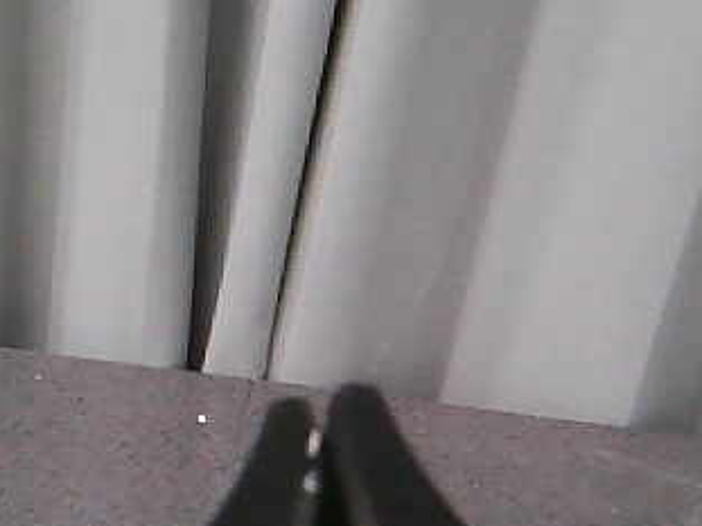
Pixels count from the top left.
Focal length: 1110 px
From the lens, the point at x=274, y=348 is about 29 inches away.
Along the camera's viewing axis, the point at x=436, y=197 is 28 inches out.
The z-distance from the camera to the point at x=330, y=57 is 26 inches.
From the lens, the point at x=310, y=62 is about 25 inches away.
